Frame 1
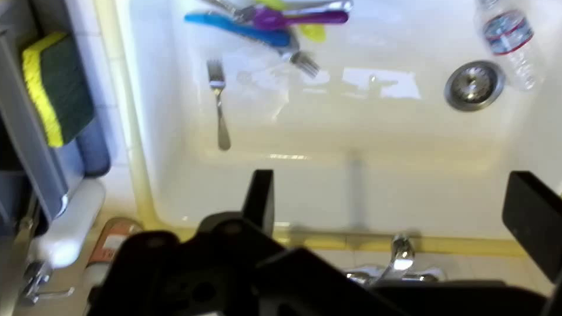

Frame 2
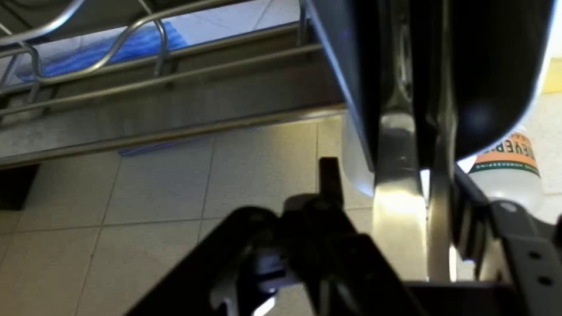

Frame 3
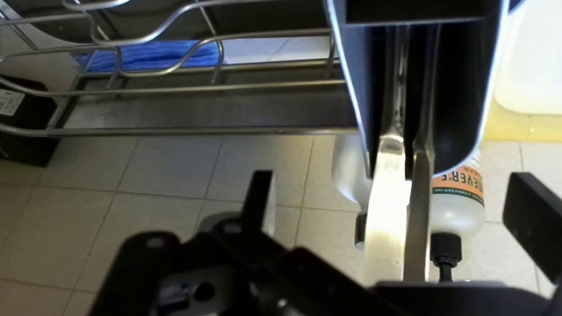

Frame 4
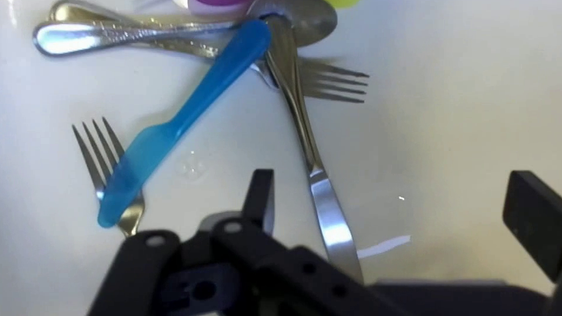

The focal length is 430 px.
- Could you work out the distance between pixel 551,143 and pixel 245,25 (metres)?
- 0.287 meters
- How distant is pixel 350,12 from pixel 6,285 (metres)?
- 0.296 meters
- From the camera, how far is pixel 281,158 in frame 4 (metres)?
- 0.321 meters
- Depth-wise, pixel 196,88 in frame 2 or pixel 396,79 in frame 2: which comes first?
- pixel 396,79 in frame 2
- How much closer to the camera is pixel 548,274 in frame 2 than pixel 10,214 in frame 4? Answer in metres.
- 0.193 meters
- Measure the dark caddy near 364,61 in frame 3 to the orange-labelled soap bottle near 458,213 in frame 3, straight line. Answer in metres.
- 0.217 meters
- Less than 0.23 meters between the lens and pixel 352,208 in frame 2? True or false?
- false
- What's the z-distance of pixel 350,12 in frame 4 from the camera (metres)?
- 0.322 meters
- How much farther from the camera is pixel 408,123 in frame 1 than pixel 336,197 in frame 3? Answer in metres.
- 0.398 meters
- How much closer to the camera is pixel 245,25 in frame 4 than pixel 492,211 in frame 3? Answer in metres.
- 0.113 meters
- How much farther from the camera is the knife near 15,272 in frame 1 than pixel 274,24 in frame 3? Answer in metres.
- 0.235 meters
